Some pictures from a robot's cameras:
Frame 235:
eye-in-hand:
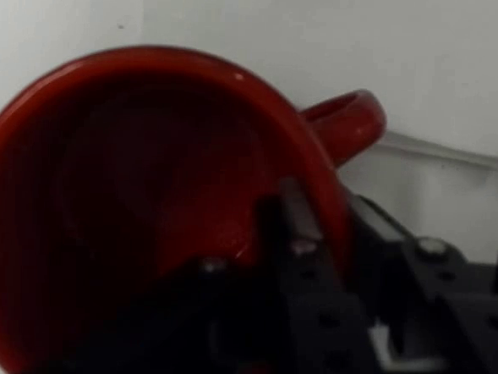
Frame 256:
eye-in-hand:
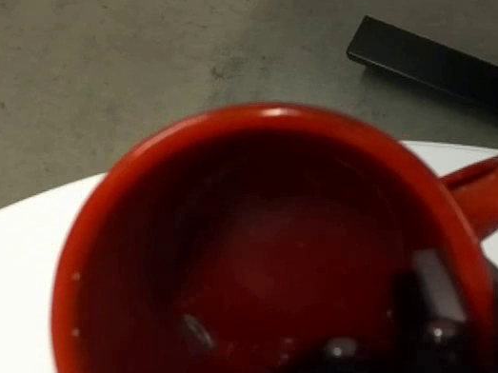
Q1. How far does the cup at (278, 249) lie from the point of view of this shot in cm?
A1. Along the camera's viewing axis, the cup at (278, 249) is 20.3 centimetres out.

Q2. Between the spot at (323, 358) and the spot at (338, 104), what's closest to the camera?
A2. From the camera's viewpoint, the closer of the spot at (323, 358) and the spot at (338, 104) is the spot at (323, 358).

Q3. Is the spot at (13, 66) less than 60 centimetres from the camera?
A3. No

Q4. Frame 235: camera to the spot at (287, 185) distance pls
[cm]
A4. Measured from the camera, the spot at (287, 185) is 16.5 centimetres away.

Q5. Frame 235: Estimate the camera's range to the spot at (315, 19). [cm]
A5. The distance from the camera to the spot at (315, 19) is 22.2 centimetres.

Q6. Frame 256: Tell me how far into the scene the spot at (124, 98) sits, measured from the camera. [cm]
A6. Measured from the camera, the spot at (124, 98) is 122.5 centimetres away.

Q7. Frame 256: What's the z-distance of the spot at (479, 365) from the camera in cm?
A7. By my estimate, the spot at (479, 365) is 11.9 centimetres from the camera.

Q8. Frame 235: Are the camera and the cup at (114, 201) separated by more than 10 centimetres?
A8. Yes

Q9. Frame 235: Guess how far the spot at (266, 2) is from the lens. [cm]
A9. Seen from the camera, the spot at (266, 2) lies at a depth of 22.1 centimetres.

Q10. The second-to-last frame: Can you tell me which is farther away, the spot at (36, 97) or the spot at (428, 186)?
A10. Of the pair the spot at (36, 97) and the spot at (428, 186), the one farther out is the spot at (428, 186).

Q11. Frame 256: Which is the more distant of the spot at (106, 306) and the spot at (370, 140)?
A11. Of the two, the spot at (106, 306) and the spot at (370, 140), the farther is the spot at (106, 306).

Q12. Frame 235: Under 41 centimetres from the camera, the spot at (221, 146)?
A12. Yes

